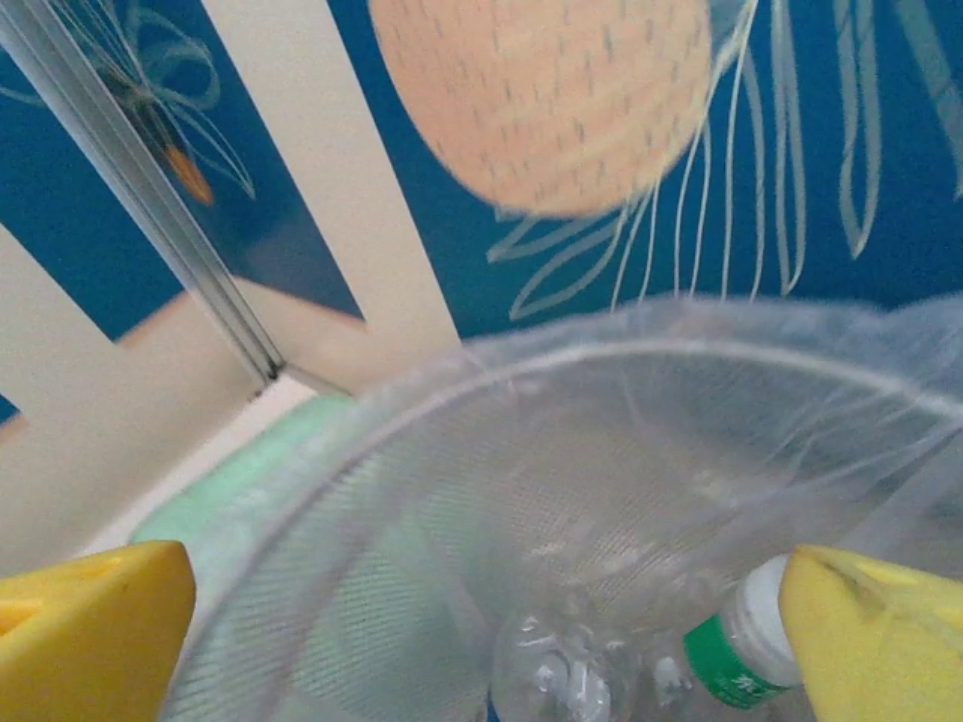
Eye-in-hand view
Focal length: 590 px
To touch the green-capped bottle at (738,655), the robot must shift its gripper 97 mm to the right, 128 mm down and 81 mm forward.
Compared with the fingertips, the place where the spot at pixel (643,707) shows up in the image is lower.
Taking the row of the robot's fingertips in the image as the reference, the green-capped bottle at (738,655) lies below it.
